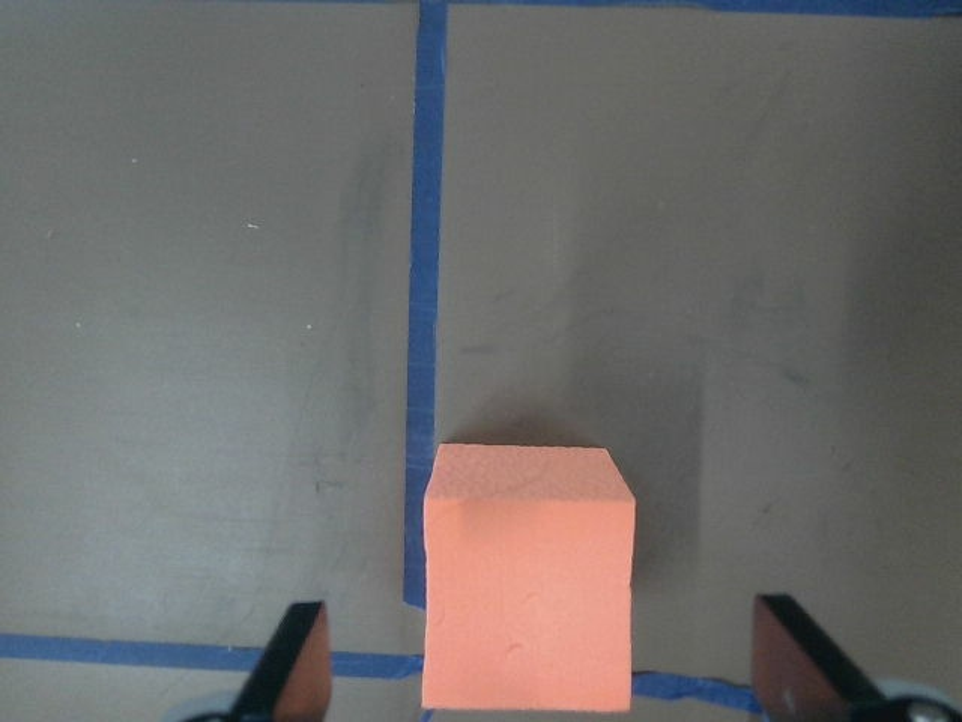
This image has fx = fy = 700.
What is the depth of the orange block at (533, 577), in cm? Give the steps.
True span ~ 5.6 cm
Edge pixels: (427, 575), (629, 579)
Span in the image = sqrt((629 - 427)**2 + (579 - 575)**2) = 202 px
Depth = focal length * true span / span in the image = 700 * 5.6 / 202 = 19.4 cm
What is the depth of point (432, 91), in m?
0.234
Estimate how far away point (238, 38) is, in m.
0.234
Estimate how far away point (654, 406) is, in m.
0.246
